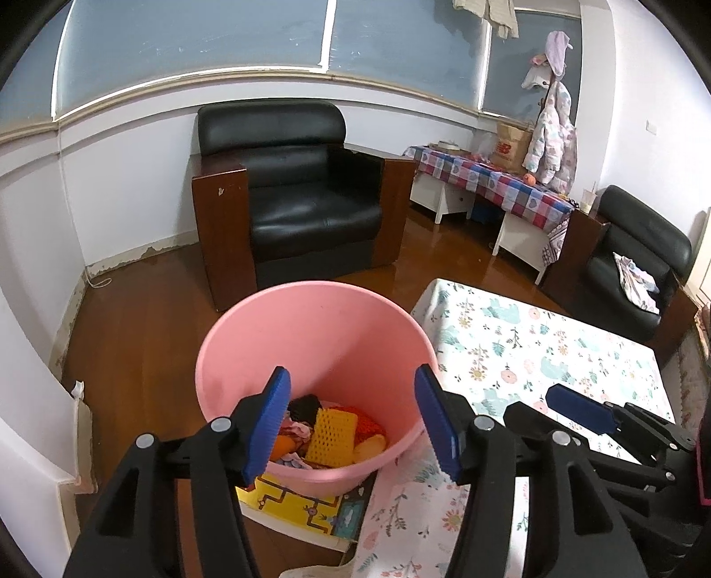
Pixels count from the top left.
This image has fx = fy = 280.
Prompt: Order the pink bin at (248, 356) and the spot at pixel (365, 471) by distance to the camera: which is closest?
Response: It's the spot at pixel (365, 471).

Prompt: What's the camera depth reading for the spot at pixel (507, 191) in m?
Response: Estimated at 1.40m.

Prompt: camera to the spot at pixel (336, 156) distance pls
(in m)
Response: That's 1.29m.

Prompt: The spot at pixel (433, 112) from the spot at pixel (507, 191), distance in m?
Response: The distance is about 0.95m.

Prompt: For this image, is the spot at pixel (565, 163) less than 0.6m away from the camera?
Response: nope

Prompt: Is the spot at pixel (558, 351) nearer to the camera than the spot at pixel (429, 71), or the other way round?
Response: The spot at pixel (558, 351), by the look of it.

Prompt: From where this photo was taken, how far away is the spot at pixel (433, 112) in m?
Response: Maybe 1.79m.

